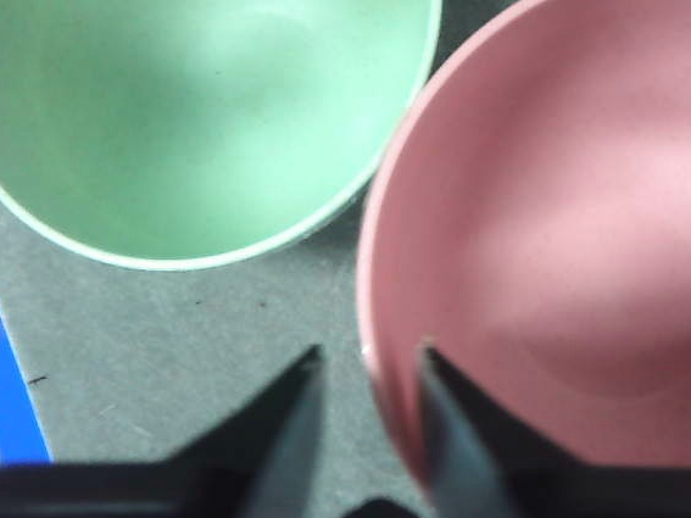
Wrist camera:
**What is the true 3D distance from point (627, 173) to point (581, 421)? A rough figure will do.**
About 8 cm

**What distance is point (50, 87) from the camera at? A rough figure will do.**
About 19 cm

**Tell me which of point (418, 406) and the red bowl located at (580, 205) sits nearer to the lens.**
Point (418, 406)

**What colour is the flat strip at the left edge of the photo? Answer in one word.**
Blue

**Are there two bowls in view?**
Yes, there are two.

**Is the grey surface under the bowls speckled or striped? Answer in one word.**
Speckled

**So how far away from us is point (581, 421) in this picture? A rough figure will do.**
About 17 cm

